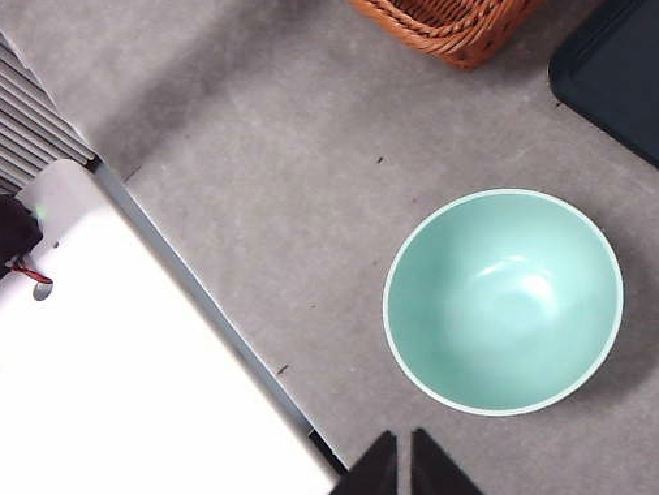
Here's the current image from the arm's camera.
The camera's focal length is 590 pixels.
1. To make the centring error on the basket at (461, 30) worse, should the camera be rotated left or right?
left
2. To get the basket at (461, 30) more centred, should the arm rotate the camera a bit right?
yes
